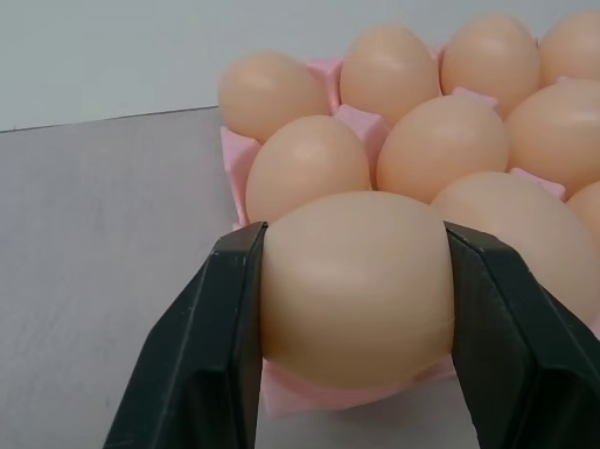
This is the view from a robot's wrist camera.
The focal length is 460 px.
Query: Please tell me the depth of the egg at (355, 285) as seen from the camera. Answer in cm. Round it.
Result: 8
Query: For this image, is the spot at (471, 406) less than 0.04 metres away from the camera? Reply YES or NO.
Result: NO
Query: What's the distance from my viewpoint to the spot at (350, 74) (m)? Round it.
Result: 0.17
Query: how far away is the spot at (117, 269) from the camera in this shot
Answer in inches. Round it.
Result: 6
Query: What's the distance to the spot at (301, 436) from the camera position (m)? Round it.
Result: 0.12
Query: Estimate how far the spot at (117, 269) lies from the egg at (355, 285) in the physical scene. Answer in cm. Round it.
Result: 10
